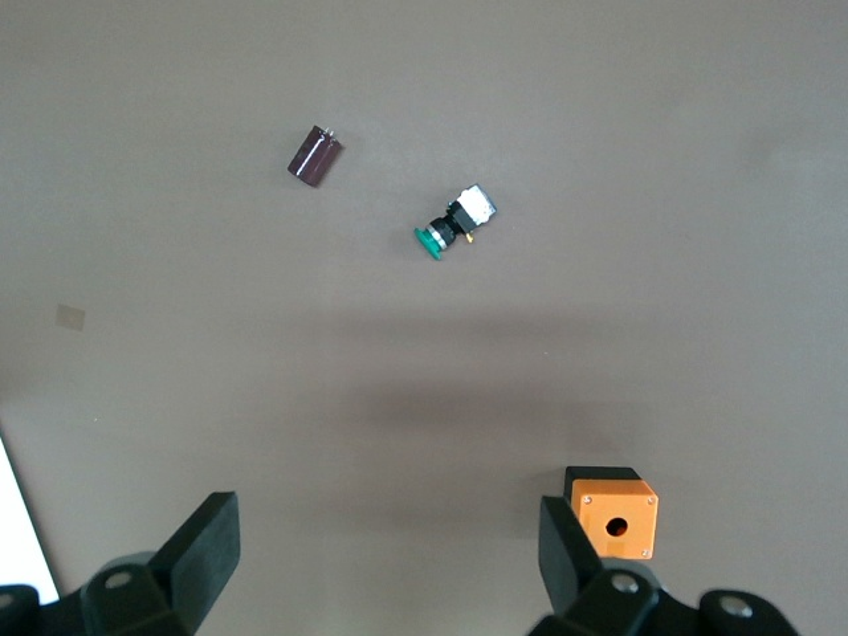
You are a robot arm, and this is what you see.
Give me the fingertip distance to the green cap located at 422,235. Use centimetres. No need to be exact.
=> 37 centimetres
